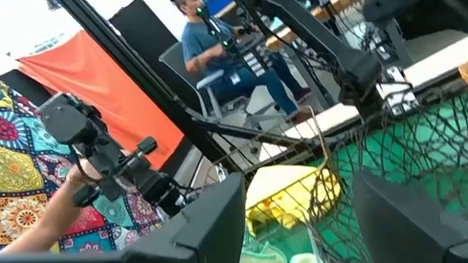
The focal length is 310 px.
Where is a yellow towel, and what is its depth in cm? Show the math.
Position in the image: (275, 189)
Endpoints: (285, 165), (296, 222)
Size in pixels = √((296 − 285)² + (222 − 165)²) = 58 px
True size ≈ 10.9 cm
Distance = focal length × true size ÷ size in pixels = 310 × 10.9 ÷ 58 = 58.3 cm
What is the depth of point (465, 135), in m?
0.48
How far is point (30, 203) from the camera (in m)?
1.90
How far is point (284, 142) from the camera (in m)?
0.73
